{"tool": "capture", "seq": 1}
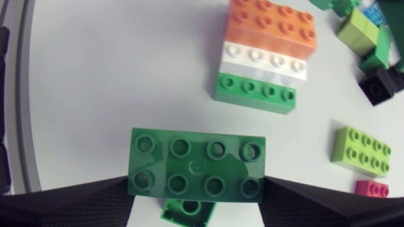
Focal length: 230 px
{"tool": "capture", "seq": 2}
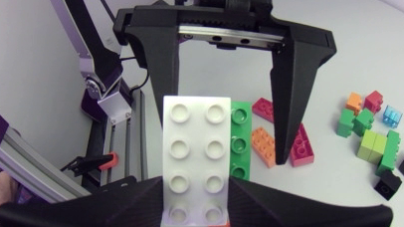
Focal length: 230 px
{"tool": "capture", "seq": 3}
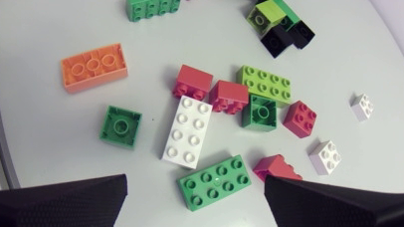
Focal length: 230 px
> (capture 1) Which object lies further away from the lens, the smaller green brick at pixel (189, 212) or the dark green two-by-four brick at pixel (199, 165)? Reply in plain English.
The smaller green brick is further away.
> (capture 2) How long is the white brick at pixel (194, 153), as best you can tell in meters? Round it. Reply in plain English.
Looks like 0.06 m.
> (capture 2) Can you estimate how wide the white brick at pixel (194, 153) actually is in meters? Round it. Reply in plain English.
I'd put it at 0.03 m.
